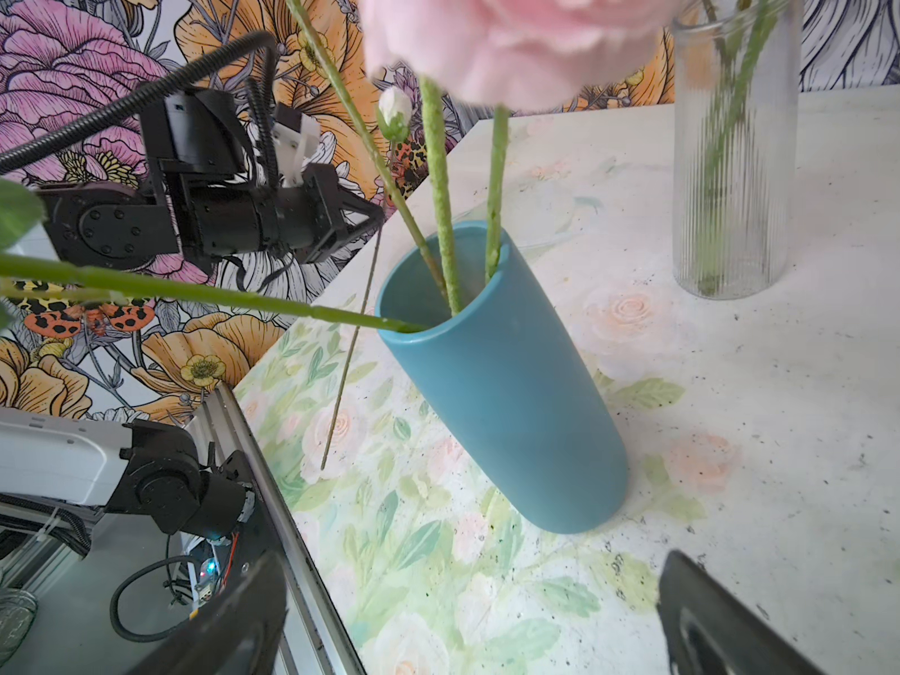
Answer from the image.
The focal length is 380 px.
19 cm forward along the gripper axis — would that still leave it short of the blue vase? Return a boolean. False
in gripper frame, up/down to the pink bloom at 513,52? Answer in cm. 10.0 cm up
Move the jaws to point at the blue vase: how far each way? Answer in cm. 1.2 cm right and 1.1 cm up
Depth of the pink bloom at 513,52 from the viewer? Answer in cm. 5.5 cm
